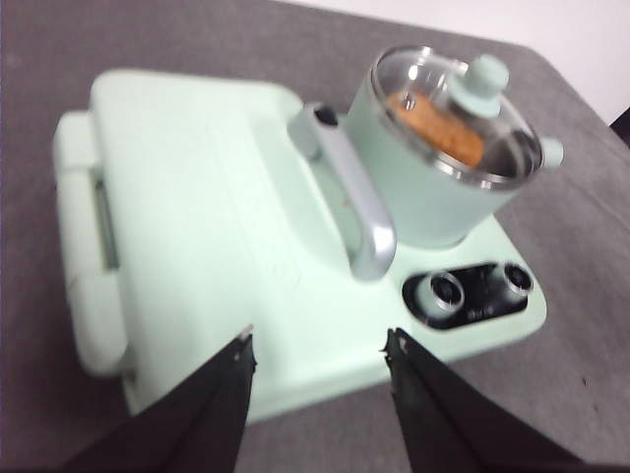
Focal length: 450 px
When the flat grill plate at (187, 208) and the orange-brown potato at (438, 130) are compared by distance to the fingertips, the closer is the flat grill plate.
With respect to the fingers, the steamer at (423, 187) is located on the right.
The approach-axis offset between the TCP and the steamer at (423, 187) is 21 centimetres.
